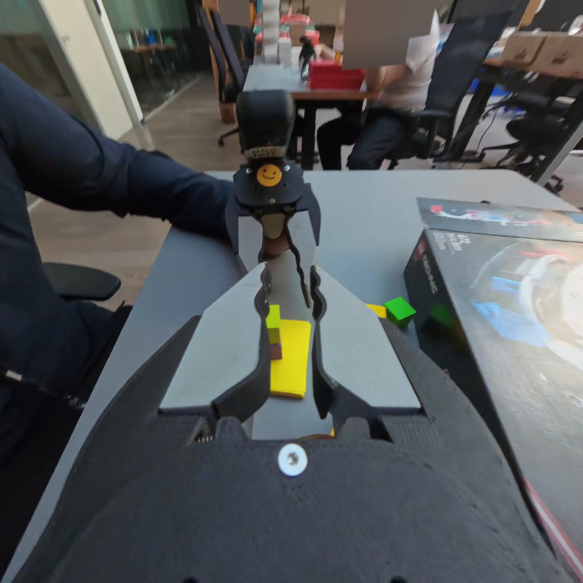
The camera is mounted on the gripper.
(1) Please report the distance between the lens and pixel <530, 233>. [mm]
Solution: 282 mm.
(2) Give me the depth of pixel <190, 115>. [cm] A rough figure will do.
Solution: 382 cm.
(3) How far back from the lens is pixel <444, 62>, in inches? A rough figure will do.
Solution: 59 in.
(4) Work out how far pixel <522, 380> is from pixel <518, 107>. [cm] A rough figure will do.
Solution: 334 cm.
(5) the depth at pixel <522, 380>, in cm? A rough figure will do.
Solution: 16 cm.
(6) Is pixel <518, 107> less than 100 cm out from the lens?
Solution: No.
